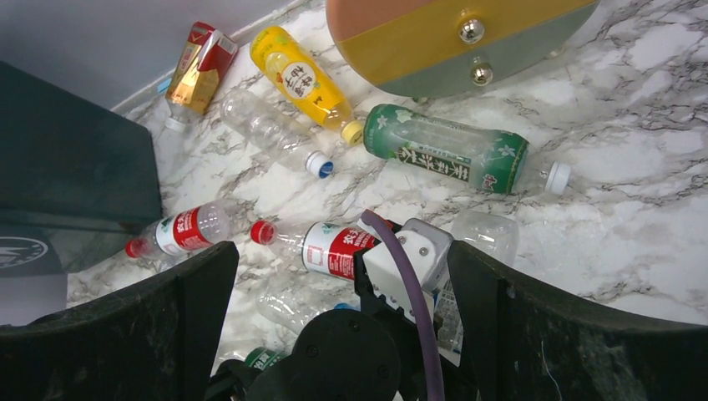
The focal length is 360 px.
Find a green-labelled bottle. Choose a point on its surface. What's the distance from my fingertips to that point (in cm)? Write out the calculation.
Where the fingertips would meet: pixel (339, 247), depth ~ 14.9 cm
Green-labelled bottle: pixel (480, 156), depth ~ 35.8 cm
Forward = object depth - fingertip depth = 35.8 - 14.9 = 20.9 cm
Right of the fingertips ~ 13.0 cm
Down from the fingertips ~ -6.4 cm
Straight-line distance = sqrt(forward**2 + right**2 + down**2) = sqrt(20.9**2 + 13.0**2 + (-6.4)**2) = 25.4 cm
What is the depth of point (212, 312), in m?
0.124
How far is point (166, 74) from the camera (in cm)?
71.1
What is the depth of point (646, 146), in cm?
35.0
